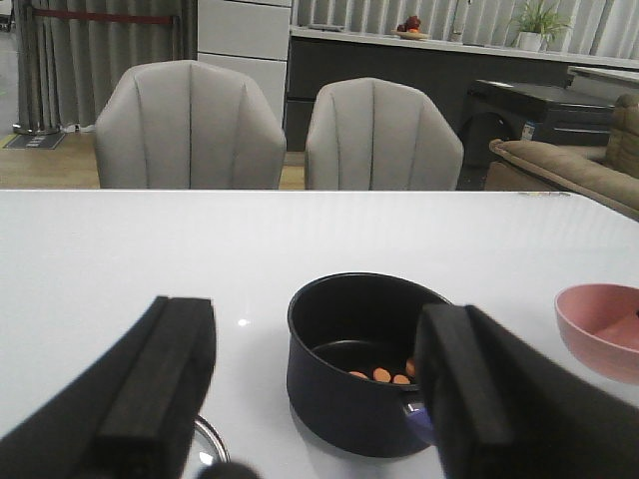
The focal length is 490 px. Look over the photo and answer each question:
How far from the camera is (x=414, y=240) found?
2.672ft

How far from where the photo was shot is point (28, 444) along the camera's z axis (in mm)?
66

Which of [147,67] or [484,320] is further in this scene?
[147,67]

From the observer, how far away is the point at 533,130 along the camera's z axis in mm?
1914

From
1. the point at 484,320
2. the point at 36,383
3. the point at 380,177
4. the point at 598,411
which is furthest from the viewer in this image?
the point at 380,177

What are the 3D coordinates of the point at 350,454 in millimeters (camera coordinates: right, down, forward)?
(26, 198, 412)

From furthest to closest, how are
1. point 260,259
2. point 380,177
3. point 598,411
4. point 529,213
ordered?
point 380,177, point 529,213, point 260,259, point 598,411

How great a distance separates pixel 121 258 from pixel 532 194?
2.862ft

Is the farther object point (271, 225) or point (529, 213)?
point (529, 213)

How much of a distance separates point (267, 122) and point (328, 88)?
0.734ft

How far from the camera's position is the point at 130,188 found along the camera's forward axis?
123.1 centimetres

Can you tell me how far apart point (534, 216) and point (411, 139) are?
0.53 m

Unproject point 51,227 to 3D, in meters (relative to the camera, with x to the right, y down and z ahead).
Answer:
(-0.394, 0.014, 0.723)

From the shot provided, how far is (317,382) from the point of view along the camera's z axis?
15.78 inches

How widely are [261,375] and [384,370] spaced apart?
12.6 centimetres

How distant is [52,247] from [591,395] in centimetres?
72.0

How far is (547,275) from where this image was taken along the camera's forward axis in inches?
29.49

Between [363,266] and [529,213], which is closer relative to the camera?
[363,266]

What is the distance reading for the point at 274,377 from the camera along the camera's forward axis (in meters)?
0.48

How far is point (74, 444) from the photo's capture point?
6.6cm

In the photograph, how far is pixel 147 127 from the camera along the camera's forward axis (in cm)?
125.6

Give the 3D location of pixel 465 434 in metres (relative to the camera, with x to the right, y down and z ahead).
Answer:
(0.025, 0.037, 0.083)

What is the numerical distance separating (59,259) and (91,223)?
113 millimetres
